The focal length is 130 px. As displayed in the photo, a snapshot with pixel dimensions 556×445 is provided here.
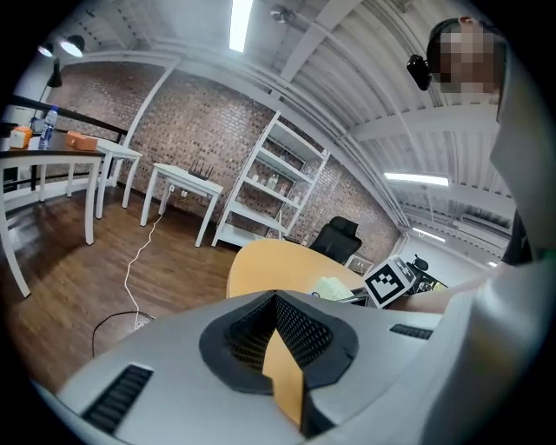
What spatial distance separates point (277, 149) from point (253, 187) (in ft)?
2.608

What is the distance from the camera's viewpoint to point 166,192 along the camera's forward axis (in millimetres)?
1607

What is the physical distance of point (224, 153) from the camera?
6.359ft

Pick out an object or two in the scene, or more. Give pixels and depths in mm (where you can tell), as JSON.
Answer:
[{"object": "pack", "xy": [334, 288]}, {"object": "table", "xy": [269, 261], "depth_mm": 519}]

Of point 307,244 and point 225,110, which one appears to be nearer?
point 225,110

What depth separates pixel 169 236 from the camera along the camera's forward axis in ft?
4.384

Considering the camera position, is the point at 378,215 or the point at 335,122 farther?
the point at 378,215

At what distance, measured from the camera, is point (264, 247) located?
2.005ft

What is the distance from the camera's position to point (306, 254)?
81.8 centimetres

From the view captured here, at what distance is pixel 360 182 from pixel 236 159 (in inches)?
114.75

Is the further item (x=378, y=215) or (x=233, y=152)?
(x=378, y=215)

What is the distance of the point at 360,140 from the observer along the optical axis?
1945 millimetres

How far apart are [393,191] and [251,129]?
13.827ft

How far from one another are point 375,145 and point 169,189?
3.949 meters

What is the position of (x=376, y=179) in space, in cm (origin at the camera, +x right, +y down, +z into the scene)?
(232.9, -98.0, 258.1)

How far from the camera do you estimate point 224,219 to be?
1.611 m

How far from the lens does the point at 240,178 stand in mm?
1527

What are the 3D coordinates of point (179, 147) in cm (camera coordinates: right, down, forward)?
(-158.9, -120.1, 167.5)
